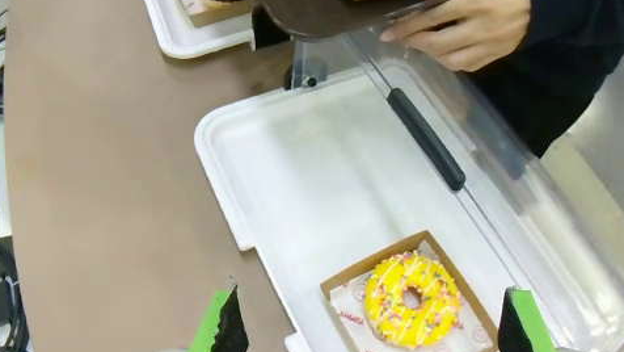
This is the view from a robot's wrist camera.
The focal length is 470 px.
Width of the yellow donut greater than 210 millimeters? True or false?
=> false
